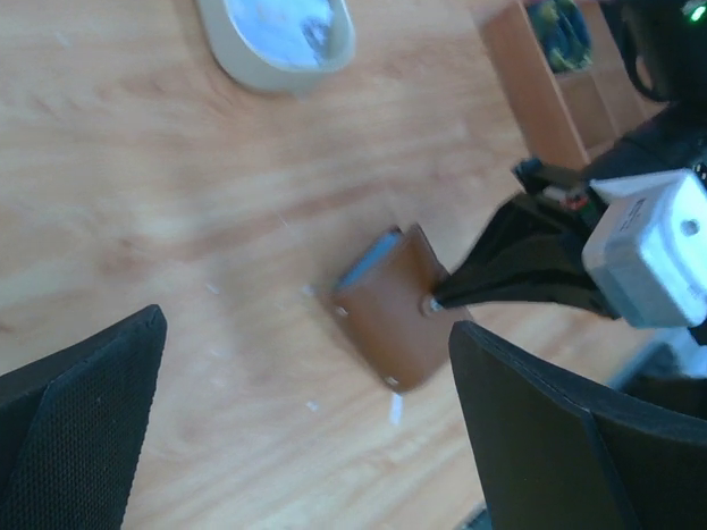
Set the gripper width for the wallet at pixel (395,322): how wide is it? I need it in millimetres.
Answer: That'd be about 66 mm.
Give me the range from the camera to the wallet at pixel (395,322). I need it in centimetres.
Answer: I'd say 32.9 cm.
